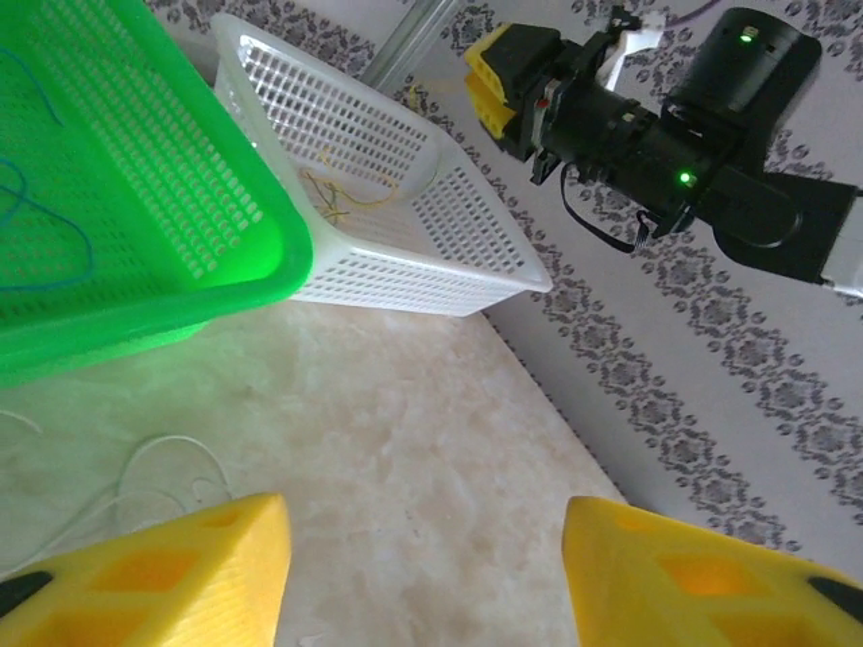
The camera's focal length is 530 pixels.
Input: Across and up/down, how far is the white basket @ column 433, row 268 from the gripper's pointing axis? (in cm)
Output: Shift 0.5 centimetres right and 6.6 centimetres down.
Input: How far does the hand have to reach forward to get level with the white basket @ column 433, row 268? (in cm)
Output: The white basket @ column 433, row 268 is 31.7 centimetres ahead.
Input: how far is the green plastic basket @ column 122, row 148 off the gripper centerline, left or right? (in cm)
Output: 21.6 centimetres left, roughly.
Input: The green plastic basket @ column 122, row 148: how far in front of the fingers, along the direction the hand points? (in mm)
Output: 318 millimetres.
